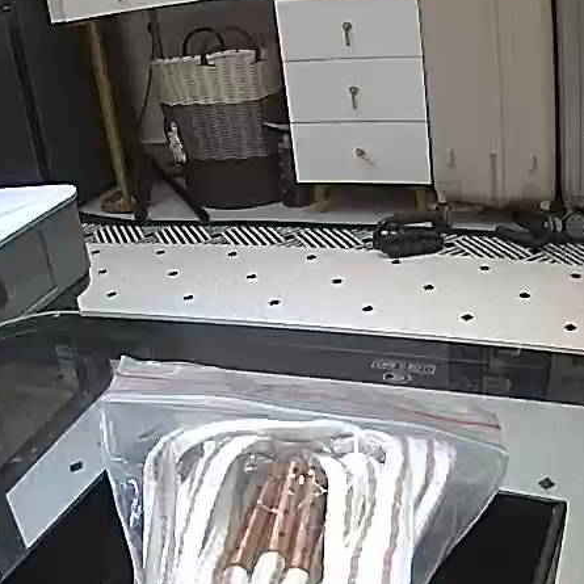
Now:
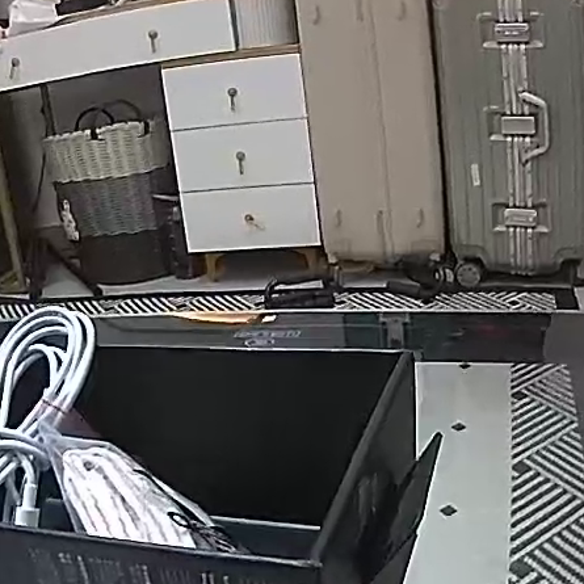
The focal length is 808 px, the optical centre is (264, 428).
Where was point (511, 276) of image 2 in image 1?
out of view
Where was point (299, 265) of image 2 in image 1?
[409, 202]
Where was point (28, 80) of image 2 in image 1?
[136, 4]
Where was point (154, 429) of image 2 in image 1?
hidden
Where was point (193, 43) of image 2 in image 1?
out of view
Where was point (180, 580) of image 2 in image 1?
moved
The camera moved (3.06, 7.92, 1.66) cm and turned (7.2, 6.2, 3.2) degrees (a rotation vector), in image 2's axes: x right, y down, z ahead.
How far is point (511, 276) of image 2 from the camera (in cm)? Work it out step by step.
Match in image 1: out of view, so can't triangulate
Depth by eye: about 176.9 cm
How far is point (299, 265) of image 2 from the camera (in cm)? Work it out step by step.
Match in image 1: (409, 202)
Lens distortion: too large to triangulate
Depth by eye: about 196.7 cm
